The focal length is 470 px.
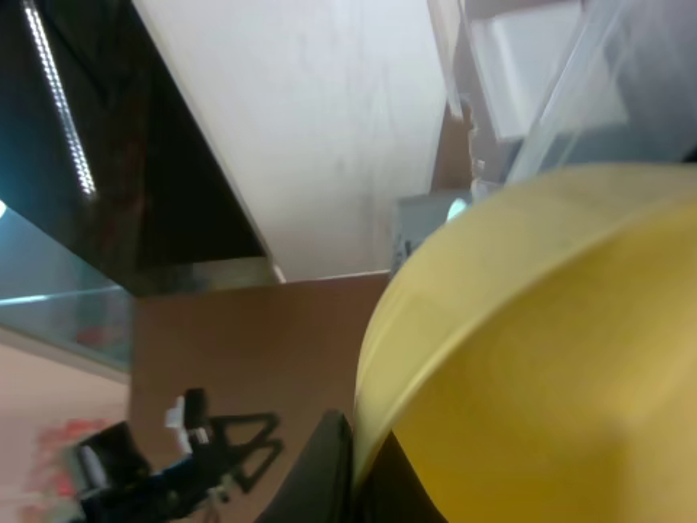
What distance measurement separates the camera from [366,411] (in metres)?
0.09

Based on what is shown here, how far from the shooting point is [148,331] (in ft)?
3.89

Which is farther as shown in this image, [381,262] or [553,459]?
[381,262]

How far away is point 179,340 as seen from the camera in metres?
1.18

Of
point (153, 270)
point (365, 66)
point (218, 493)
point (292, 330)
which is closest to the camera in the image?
point (218, 493)

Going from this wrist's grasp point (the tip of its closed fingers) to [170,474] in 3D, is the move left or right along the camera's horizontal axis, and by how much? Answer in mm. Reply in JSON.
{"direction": "left", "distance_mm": 200}

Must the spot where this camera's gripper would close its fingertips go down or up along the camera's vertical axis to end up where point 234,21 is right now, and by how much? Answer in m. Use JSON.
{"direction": "up", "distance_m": 0.321}

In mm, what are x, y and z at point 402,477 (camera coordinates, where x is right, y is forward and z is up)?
(8, 65, -30)

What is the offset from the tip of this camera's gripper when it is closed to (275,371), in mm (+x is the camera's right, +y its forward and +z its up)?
(-180, 1061, -234)

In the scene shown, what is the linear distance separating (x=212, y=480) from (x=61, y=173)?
1.94 m

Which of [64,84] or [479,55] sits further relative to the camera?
[64,84]

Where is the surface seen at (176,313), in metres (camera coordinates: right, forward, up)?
(-0.441, 1.210, -0.132)

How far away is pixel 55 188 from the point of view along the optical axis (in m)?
2.00

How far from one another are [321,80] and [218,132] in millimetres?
194

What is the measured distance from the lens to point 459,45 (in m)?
0.25

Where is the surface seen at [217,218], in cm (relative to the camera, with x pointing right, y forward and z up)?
(-57.1, 205.4, 18.7)

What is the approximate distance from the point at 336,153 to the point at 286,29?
264 millimetres

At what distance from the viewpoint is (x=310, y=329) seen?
47.47 inches

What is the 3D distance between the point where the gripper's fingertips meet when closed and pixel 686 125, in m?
0.21

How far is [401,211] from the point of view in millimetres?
626

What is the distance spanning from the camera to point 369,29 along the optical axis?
0.58m

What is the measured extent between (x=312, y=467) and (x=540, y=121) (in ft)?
0.67

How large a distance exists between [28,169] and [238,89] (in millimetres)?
1788

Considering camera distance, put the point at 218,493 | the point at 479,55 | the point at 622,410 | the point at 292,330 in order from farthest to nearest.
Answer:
the point at 292,330
the point at 218,493
the point at 479,55
the point at 622,410

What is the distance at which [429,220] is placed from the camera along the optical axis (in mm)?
615

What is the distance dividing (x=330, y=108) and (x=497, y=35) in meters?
0.49

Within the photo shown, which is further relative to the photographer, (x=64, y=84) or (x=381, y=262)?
(x=64, y=84)
